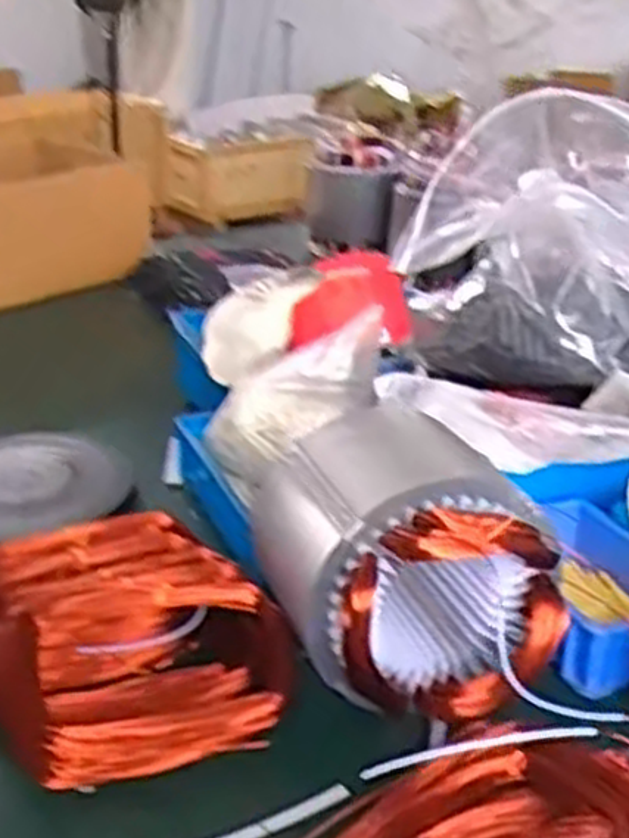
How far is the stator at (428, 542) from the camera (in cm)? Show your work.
Endpoints: (332, 422), (495, 711)
Actual span ≈ 20.1 cm
Span in pixels = √((495 - 332)² + (711 - 422)²) = 332 px
Focal length ≈ 1020 px
Depth = focal length × actual span / span in pixels = 1020 × 20.1 / 332 = 61.8 cm
